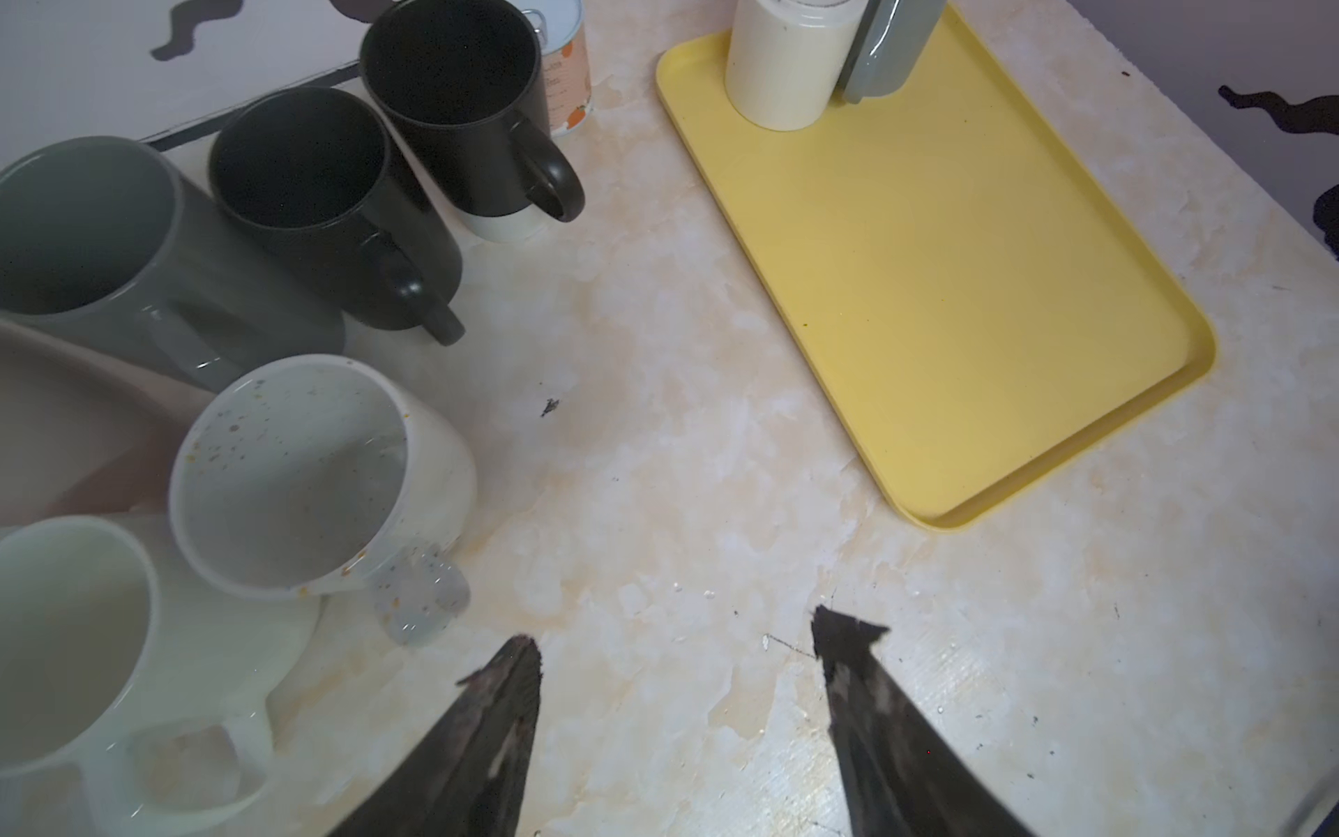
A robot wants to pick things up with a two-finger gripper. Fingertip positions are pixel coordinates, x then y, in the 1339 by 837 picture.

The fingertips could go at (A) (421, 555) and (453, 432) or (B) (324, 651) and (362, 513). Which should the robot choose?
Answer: B

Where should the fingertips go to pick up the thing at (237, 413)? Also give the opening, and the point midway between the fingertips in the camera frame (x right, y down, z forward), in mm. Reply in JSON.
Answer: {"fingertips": [[365, 606], [442, 395]], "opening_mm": 90, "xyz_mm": [-123, 41, 212]}

